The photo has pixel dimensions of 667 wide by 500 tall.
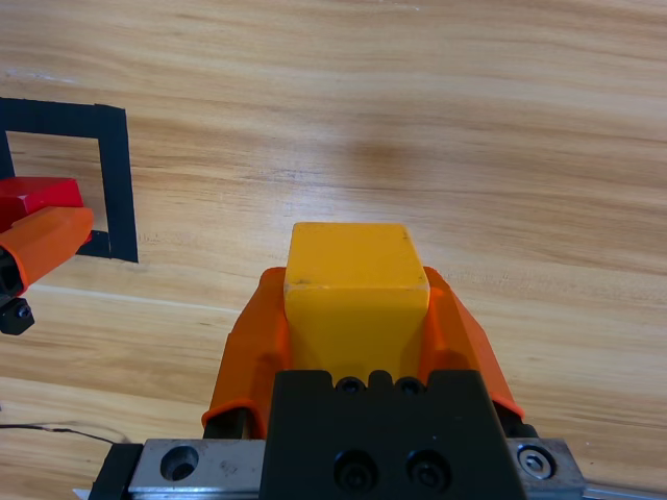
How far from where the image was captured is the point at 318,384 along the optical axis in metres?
0.08

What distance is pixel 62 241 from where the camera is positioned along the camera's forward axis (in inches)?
8.37

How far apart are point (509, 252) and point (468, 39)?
0.417 feet

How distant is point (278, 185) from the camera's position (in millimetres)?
255

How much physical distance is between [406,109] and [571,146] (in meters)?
0.10

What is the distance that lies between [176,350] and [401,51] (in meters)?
0.26

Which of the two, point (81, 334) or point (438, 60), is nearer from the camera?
point (438, 60)

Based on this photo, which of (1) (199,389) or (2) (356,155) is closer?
(2) (356,155)

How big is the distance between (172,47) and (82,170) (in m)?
0.10

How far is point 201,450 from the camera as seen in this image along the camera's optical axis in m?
0.08

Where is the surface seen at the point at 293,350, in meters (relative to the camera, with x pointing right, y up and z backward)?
(-0.012, -0.027, -0.121)

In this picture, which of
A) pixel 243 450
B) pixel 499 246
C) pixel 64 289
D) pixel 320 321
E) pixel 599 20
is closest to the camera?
pixel 243 450

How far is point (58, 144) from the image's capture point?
25.8cm

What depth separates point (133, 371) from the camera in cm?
32.1

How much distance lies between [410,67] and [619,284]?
0.624 feet

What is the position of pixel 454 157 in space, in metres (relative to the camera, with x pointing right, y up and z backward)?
(0.072, 0.059, -0.240)

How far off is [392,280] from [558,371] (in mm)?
235

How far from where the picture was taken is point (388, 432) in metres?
0.07

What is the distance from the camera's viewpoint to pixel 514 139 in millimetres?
233

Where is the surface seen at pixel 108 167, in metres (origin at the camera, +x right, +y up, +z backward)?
(-0.145, 0.059, -0.261)

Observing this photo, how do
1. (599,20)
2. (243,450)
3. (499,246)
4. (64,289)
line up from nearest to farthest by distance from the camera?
(243,450) < (599,20) < (499,246) < (64,289)

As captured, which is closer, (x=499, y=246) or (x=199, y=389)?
(x=499, y=246)

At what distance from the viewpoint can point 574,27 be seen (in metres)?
0.21
